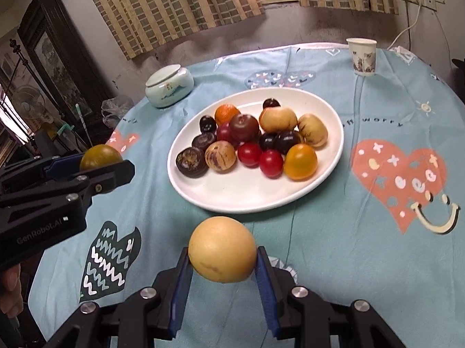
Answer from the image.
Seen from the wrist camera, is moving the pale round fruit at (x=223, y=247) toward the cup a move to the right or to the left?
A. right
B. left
A
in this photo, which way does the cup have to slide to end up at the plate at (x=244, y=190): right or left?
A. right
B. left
B
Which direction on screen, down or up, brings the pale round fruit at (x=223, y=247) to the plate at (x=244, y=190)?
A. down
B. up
B
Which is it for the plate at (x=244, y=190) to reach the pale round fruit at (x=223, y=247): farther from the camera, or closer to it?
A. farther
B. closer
B
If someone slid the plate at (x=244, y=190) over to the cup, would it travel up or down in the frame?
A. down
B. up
B
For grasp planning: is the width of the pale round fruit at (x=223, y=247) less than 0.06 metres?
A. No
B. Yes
B
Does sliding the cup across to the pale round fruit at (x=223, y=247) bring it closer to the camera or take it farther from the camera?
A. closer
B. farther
A
